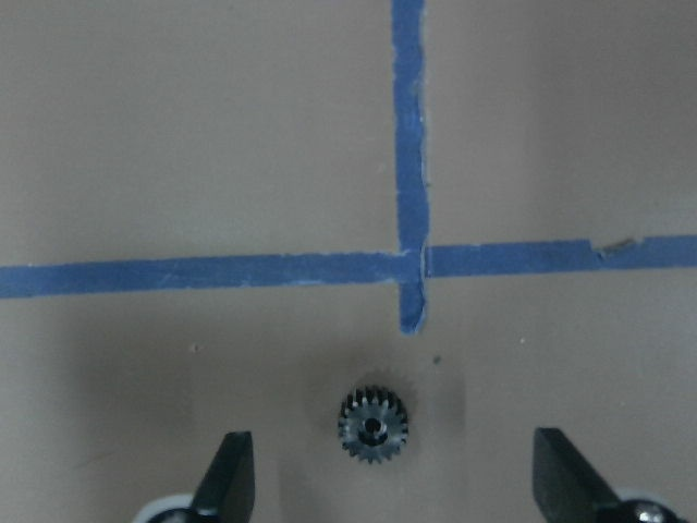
For the fingers to point straight at the small dark toothed bearing gear at (x=371, y=426), how much horizontal and vertical travel is needed? Measure in cm. Number only. Use signs: + is right and up.
-0.6, +0.6

What depth does the camera see the small dark toothed bearing gear at (x=371, y=426) at? Measure in cm. Number only.
15.9

